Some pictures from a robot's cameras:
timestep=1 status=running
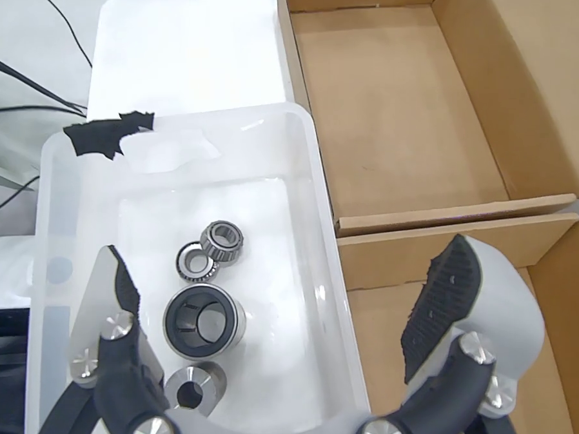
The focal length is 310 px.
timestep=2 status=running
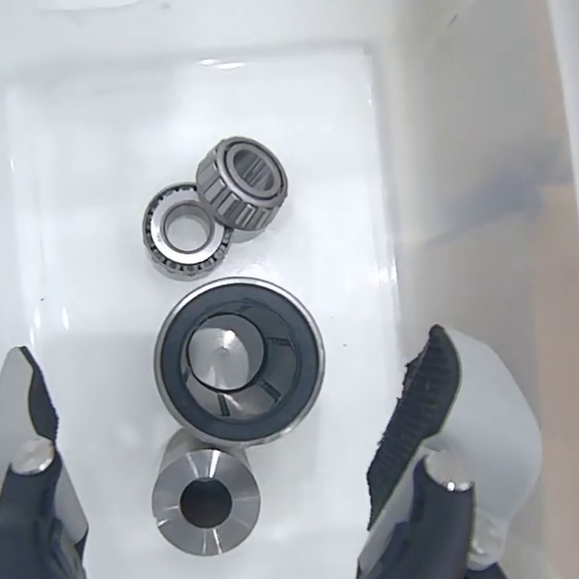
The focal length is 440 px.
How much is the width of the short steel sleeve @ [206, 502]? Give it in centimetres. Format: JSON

{"answer_cm": 3.7}

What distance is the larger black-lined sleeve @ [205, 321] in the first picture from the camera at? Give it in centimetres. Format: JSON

{"answer_cm": 22.1}

